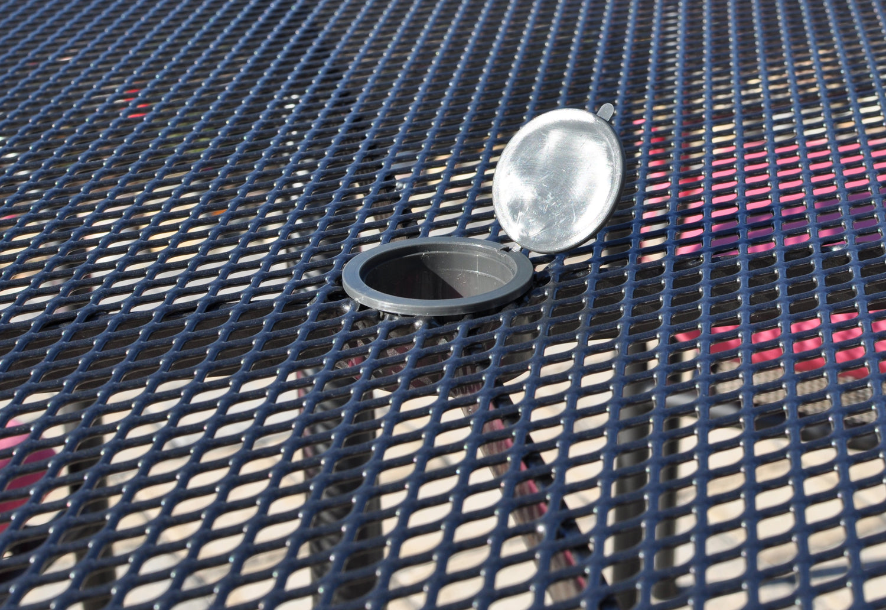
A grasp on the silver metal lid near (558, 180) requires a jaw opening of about 5.7 cm.
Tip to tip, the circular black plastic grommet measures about 6.6 cm.
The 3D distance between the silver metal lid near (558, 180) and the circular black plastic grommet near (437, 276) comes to 5.5 cm.
